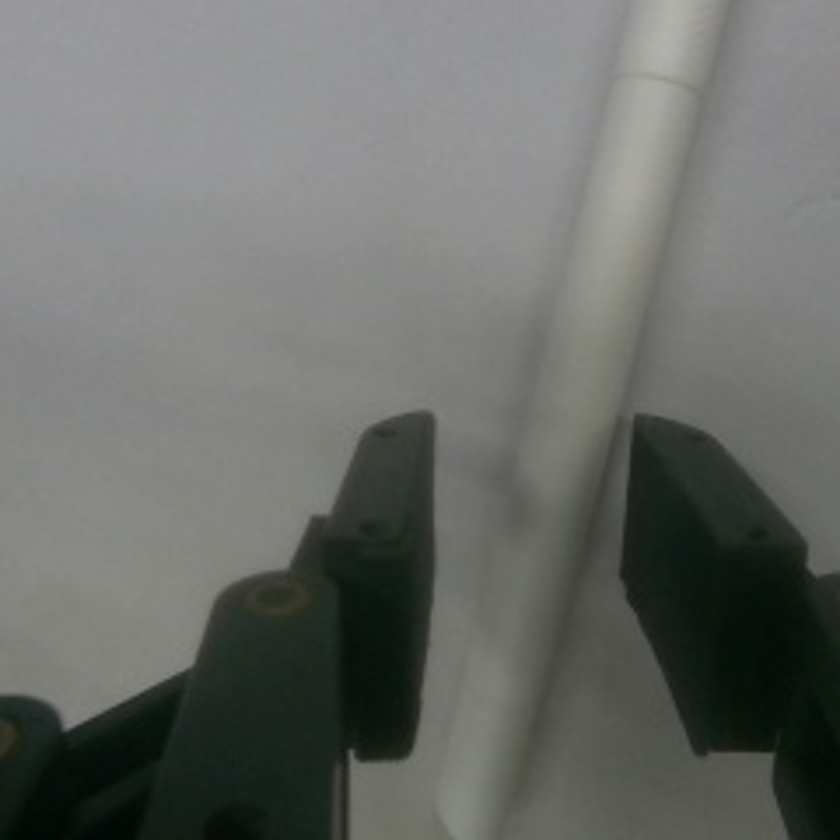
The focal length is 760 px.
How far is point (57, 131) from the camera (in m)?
0.14
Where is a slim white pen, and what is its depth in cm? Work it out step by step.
Pixel: (649, 124)
Edge pixels: (534, 404), (615, 425)
Size in pixels = sqrt((615 - 534)^2 + (425 - 404)^2) = 84 px
True size ≈ 1.3 cm
Depth = focal length * true size / size in pixels = 760 * 1.3 / 84 = 11.8 cm
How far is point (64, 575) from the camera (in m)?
0.15
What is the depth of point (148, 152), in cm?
13.2
